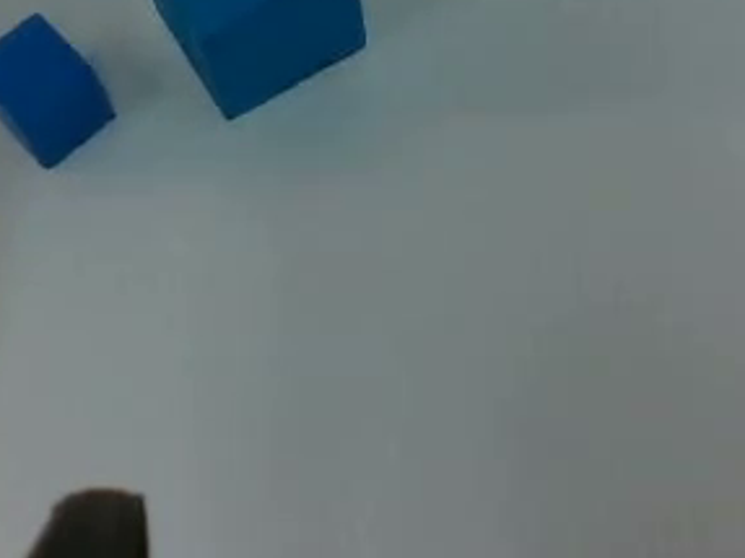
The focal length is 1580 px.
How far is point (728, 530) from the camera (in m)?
0.397
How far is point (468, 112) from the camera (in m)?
0.465
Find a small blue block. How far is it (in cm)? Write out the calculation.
Pixel: (40, 86)
Edge pixels: (0, 37), (85, 142)
Size in pixels = √((85 - 0)² + (142 - 37)²) = 135 px
Physical size ≈ 4.0 cm
Depth = focal length × physical size / size in pixels = 1580 × 4.0 / 135 = 46.8 cm
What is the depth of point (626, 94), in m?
0.459
